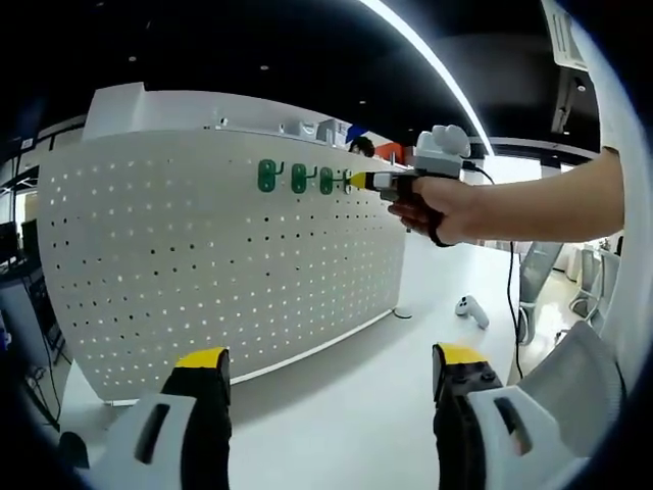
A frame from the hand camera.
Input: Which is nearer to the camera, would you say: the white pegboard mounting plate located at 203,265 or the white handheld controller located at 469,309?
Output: The white pegboard mounting plate, by the look of it.
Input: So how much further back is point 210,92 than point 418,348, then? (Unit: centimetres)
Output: About 150.5 cm further away.
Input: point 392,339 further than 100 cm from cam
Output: No.
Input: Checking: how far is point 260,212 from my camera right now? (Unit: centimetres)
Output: Close to 27.3 cm.
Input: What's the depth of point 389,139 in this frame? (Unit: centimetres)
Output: It's 416.0 cm away.
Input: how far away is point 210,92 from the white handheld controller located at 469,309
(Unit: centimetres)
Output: approx 321.5 cm
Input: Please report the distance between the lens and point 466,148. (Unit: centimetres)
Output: The depth is 21.9 cm.
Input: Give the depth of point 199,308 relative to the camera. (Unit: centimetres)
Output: 23.8 cm, roughly.
